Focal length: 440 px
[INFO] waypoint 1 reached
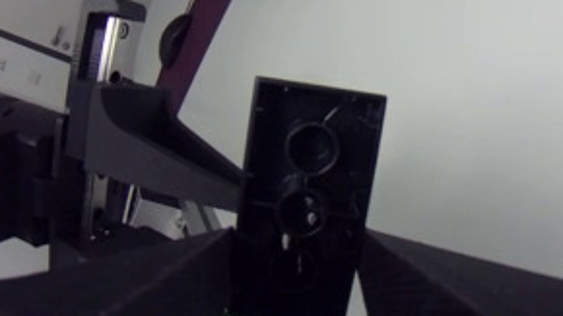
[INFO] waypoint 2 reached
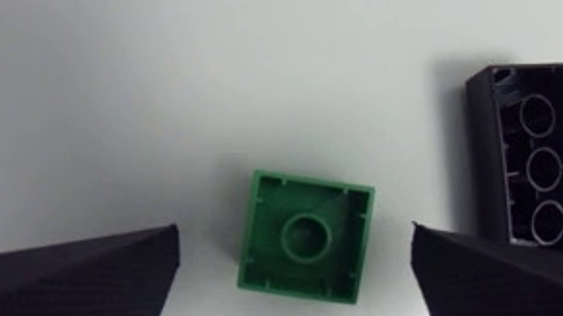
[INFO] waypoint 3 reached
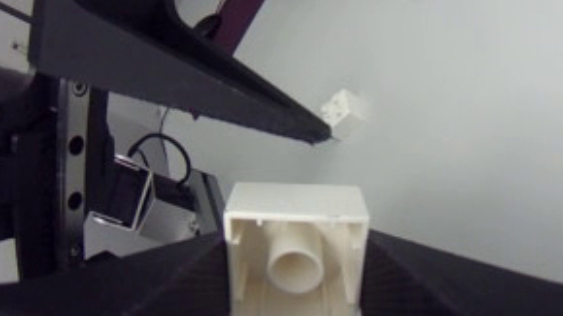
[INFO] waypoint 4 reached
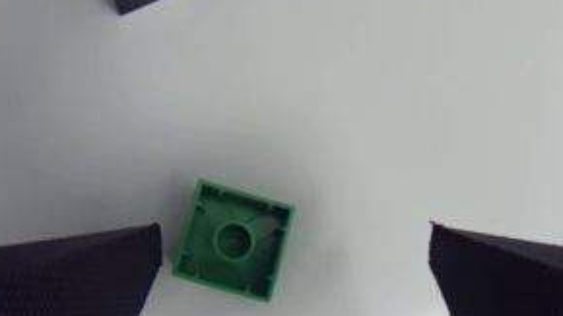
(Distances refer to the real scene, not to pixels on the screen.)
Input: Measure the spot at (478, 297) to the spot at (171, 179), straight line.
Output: 0.111m.
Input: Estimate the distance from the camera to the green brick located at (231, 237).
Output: 0.139m.
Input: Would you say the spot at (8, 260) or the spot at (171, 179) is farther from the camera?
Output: The spot at (171, 179).
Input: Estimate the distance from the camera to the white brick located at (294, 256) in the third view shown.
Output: 0.102m.
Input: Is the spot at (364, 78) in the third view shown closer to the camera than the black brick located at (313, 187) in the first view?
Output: No.
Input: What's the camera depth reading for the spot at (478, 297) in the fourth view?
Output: 0.085m.
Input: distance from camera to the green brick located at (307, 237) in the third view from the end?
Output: 0.116m.
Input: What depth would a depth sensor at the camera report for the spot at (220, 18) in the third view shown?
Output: 0.901m.
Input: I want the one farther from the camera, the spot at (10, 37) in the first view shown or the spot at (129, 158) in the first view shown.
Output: The spot at (10, 37) in the first view shown.
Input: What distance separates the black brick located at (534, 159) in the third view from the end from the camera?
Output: 0.118m.
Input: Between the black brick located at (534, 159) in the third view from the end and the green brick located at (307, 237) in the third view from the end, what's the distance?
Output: 0.072m.
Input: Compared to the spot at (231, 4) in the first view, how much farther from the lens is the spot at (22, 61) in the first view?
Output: 1.697m.
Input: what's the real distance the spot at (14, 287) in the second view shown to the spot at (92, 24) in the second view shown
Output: 0.116m.
